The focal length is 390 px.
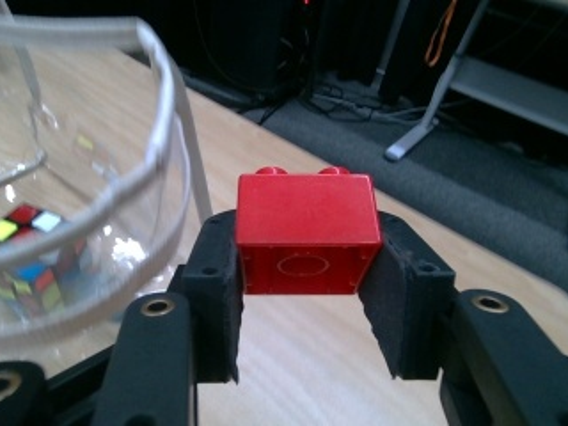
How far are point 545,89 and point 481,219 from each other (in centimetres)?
60.7

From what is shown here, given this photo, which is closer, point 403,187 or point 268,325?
point 268,325

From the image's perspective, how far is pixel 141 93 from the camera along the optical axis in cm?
51.5

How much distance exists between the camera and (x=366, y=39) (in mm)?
2066

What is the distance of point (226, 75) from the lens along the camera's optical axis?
1727 mm

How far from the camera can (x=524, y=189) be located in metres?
1.721

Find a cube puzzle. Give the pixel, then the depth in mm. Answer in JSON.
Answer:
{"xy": [4, 229], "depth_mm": 252}

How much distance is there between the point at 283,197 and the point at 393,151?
5.594ft

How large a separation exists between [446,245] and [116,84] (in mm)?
467

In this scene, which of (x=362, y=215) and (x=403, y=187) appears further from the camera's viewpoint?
(x=403, y=187)

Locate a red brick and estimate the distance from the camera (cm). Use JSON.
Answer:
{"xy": [306, 233], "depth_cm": 8.6}

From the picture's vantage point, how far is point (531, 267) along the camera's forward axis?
137.4 cm

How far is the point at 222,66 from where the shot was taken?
1.718 m

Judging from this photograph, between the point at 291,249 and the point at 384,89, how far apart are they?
2163mm

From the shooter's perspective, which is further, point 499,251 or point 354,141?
point 354,141

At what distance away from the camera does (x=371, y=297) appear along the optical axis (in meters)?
0.092

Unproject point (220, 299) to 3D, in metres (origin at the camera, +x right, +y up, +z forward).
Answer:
(-0.012, -0.016, 0.072)

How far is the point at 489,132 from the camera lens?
77.59 inches

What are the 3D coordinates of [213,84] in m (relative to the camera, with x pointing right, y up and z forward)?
(-0.329, 0.602, 1.793)
